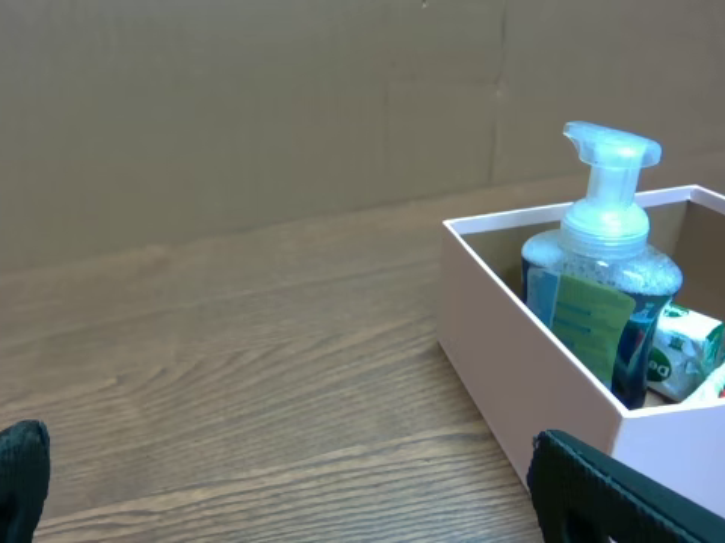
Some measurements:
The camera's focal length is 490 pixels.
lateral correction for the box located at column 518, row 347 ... 11.6 cm to the right
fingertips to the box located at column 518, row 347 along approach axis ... 13.8 cm
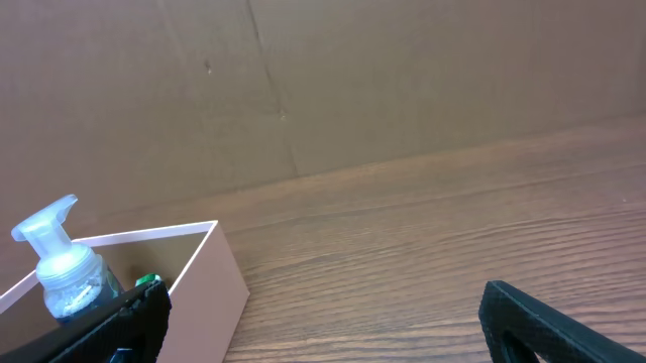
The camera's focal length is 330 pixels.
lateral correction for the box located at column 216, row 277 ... 10.1 cm to the left
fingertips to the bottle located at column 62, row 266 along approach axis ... 14.9 cm
